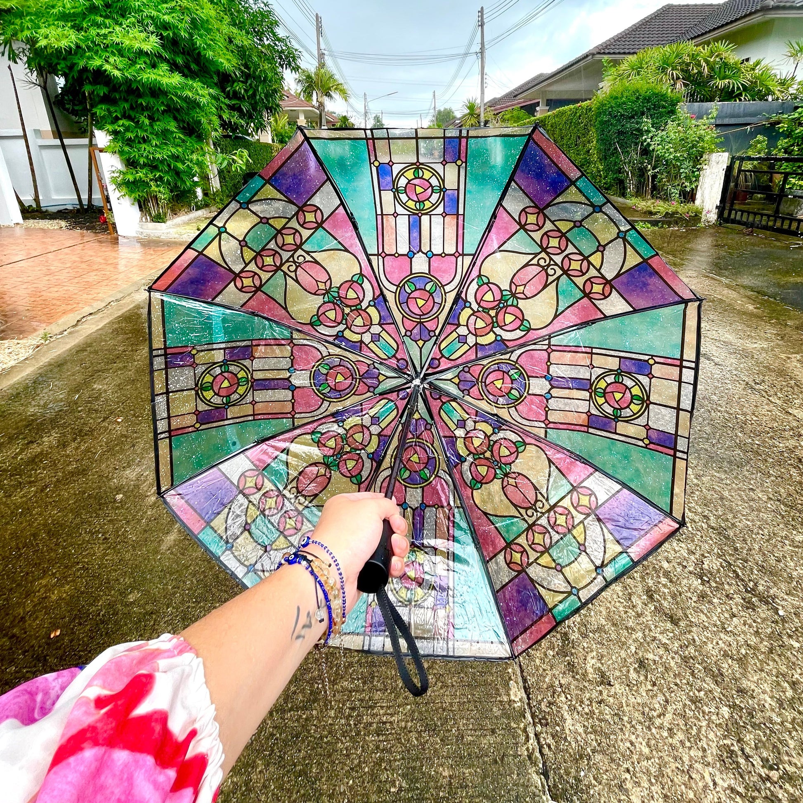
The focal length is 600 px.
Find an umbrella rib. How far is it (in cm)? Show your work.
Pixel: (471, 523)
Opposite edges: (425, 393), (514, 656)
Size in the image = √((514 − 425)² + (656 − 393)²) = 278 px
Physical size ≈ 44.2 cm
Distance from the camera = focal length × physical size / size in the image = 600 × 44.2 / 278 = 95.4 cm
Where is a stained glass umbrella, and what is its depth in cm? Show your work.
Pixel: (443, 324)
Opposite edges: (162, 276), (684, 473)
Size in the image = √((684 − 162)² + (473 − 276)²) = 558 px
Physical size ≈ 89.2 cm
Distance from the camera = focal length × physical size / size in the image = 600 × 89.2 / 558 = 95.9 cm
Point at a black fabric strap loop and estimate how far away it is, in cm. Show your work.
Pixel: (412, 646)
Opposite edges: (381, 589), (421, 695)
Size in the image = √((421 − 381)² + (695 − 589)²) = 113 px
Physical size ≈ 14.3 cm
Distance from the camera = focal length × physical size / size in the image = 600 × 14.3 / 113 = 75.9 cm
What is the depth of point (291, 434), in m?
1.00
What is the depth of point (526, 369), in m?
0.95
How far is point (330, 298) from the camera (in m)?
1.00
